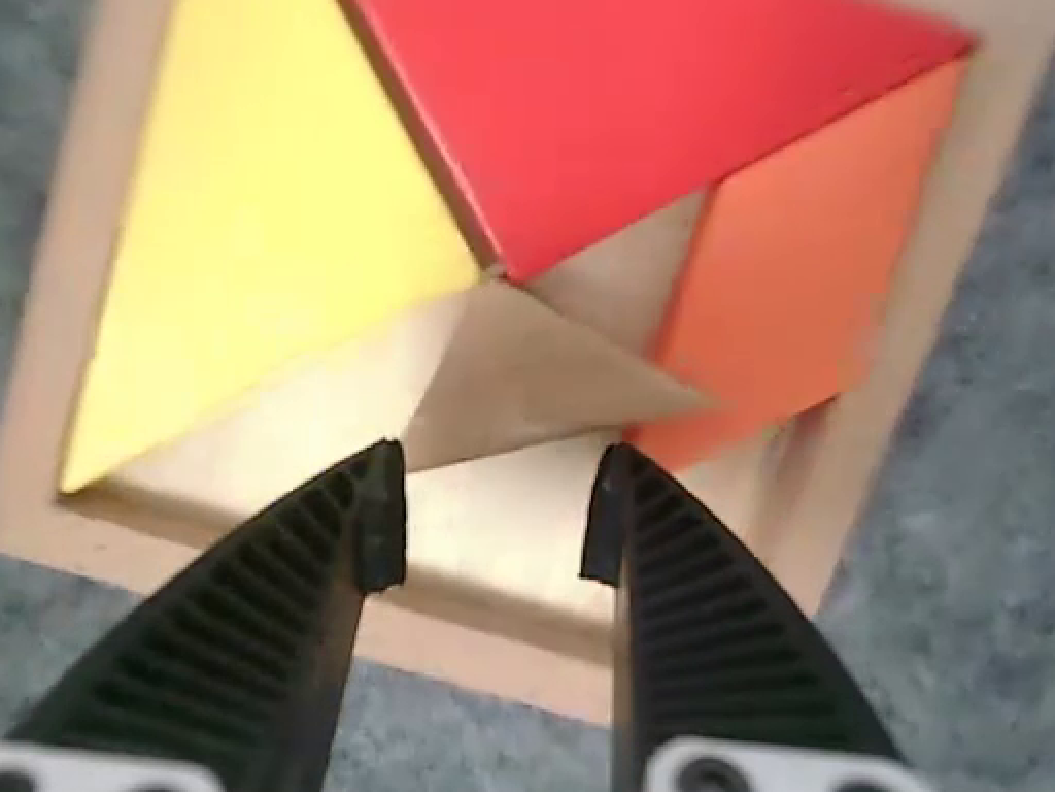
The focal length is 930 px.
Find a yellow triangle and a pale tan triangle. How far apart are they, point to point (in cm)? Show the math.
Yellow triangle: at (285, 221), depth ≈ 13.0 cm
Pale tan triangle: at (528, 376), depth ≈ 13.0 cm
Difference in the image plane ≈ 4.0 cm
Depth difference = 13.0 - 13.0 = 0.0 cm
Straight-line distance = √(difference in the image plane² + depth difference²) = √(4.0² + 0.0²) = 4.0 cm
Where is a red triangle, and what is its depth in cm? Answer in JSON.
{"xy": [596, 67], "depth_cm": 12.3}
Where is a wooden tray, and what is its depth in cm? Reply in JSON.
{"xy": [479, 619], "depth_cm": 14.2}
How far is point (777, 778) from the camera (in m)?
0.072
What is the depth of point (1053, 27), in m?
0.122
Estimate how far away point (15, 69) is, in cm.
13.5
